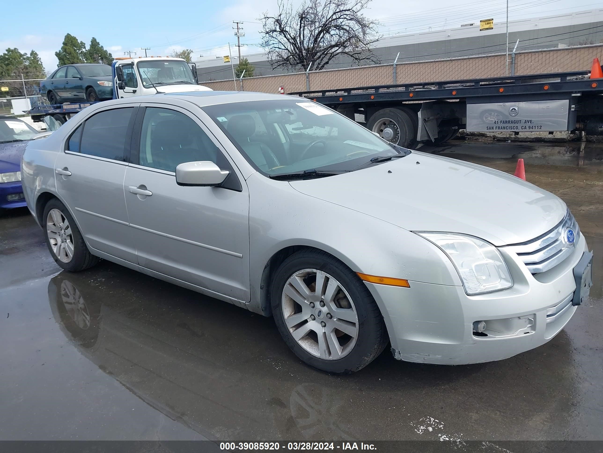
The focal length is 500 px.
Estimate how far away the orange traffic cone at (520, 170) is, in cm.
600.4
